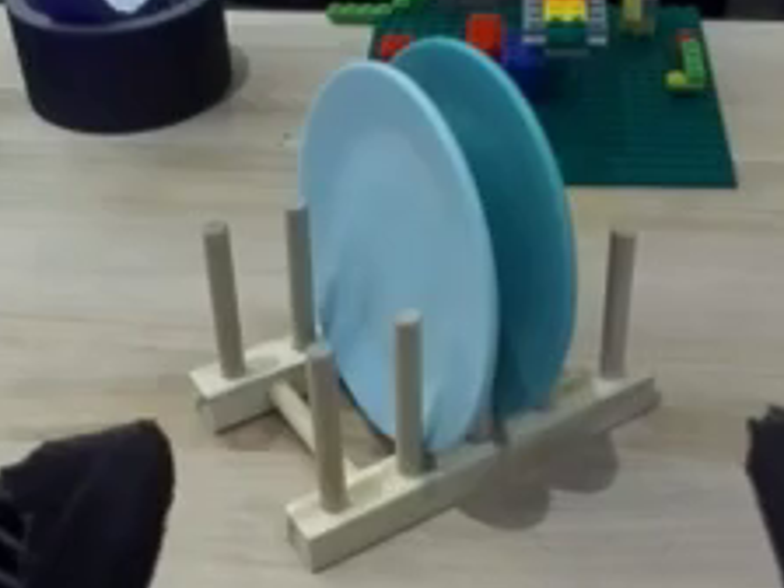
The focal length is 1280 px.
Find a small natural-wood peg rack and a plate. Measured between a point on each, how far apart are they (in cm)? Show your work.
Small natural-wood peg rack: pixel (372, 502), depth ~ 36.8 cm
Plate: pixel (463, 82), depth ~ 35.4 cm
Difference in the image plane ~ 12.1 cm
Depth difference = 36.8 - 35.4 = 1.4 cm
Total distance = sqrt(difference in the image plane**2 + depth difference**2) = sqrt(12.1**2 + 1.4**2) = 12.2 cm
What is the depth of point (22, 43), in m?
0.55
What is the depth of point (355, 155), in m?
0.37
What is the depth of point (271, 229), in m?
0.50
